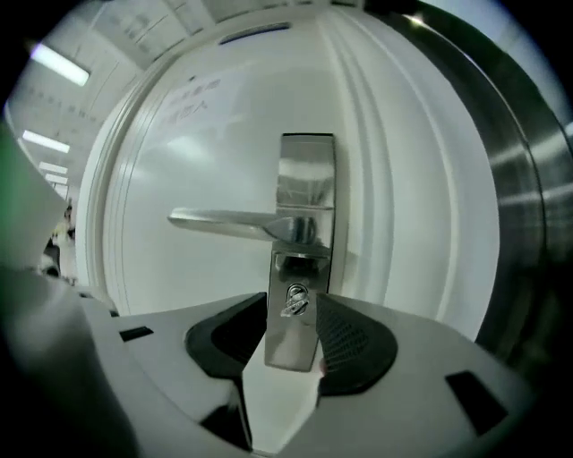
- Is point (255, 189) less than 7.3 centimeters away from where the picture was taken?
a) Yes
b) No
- b) No
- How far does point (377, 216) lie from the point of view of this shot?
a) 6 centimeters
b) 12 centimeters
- b) 12 centimeters
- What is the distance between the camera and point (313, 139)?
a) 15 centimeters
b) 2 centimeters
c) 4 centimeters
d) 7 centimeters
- a) 15 centimeters
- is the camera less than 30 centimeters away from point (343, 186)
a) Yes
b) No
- a) Yes
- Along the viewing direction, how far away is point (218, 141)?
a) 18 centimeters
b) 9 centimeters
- a) 18 centimeters
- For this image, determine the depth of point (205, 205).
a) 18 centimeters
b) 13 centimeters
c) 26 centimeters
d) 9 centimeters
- a) 18 centimeters
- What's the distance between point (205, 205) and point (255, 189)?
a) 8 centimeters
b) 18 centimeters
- a) 8 centimeters
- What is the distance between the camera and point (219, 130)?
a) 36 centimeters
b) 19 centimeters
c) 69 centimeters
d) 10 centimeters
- b) 19 centimeters
